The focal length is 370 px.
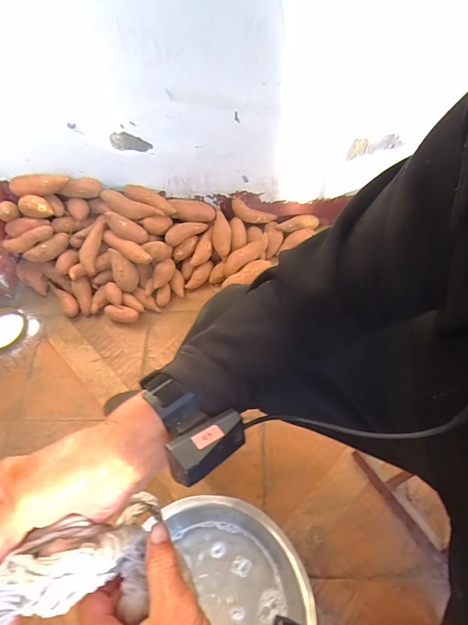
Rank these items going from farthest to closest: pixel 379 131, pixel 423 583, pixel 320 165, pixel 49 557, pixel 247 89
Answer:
pixel 320 165 > pixel 379 131 > pixel 247 89 > pixel 423 583 > pixel 49 557

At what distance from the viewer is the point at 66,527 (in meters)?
0.280

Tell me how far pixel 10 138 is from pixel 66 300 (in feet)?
1.392

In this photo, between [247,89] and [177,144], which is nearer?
[247,89]

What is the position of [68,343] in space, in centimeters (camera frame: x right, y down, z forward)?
(-45.0, 8.3, 99.5)

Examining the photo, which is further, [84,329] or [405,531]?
[84,329]

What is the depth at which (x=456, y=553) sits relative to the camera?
0.392 meters

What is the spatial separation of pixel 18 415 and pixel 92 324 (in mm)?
287

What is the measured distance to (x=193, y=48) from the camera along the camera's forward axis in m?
0.690

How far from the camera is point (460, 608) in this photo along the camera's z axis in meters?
0.362

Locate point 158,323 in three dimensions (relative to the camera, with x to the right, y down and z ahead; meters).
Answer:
(-0.213, 0.029, 1.025)

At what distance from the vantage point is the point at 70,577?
256 millimetres

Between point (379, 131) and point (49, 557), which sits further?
point (379, 131)

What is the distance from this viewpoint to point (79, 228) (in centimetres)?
103.9

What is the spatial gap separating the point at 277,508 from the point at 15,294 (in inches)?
35.91

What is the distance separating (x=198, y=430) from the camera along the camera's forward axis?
0.986 feet

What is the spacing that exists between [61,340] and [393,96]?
3.336 ft

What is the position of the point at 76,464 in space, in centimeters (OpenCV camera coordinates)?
(-11.8, 11.4, 27.4)

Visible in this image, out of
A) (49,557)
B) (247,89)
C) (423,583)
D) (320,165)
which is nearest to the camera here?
(49,557)

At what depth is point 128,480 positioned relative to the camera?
11.73 inches

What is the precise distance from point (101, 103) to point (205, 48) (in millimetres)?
296

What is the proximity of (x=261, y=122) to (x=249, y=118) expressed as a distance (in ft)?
0.110

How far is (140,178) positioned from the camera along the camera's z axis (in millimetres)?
1029
